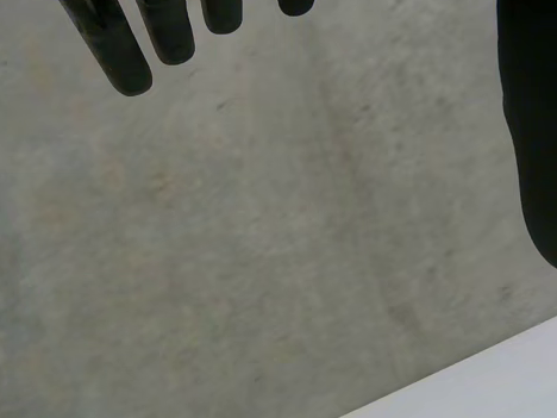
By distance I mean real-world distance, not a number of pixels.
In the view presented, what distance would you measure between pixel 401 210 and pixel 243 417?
15.05 inches

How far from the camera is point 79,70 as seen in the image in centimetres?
64.1

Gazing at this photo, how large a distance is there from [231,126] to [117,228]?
0.687 ft

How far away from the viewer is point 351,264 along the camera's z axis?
702 mm

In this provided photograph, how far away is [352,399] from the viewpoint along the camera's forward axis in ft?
2.299

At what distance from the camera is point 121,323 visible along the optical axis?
65.1 centimetres

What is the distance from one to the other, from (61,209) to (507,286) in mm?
684

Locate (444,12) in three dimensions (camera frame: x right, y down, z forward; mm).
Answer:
(269, -319, 728)

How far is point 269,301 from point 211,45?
37.7cm

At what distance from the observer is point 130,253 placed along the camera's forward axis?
652 millimetres

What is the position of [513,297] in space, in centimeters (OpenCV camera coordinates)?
(38.8, 14.6, 74.6)

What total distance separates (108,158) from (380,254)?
0.413 meters

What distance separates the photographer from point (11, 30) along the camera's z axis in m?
0.628

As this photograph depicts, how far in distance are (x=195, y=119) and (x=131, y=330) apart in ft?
0.992

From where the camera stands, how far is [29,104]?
0.632 metres

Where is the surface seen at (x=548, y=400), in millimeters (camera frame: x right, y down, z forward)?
(347, 247, 580)

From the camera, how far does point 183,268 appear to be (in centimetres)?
66.3

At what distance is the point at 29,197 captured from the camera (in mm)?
634
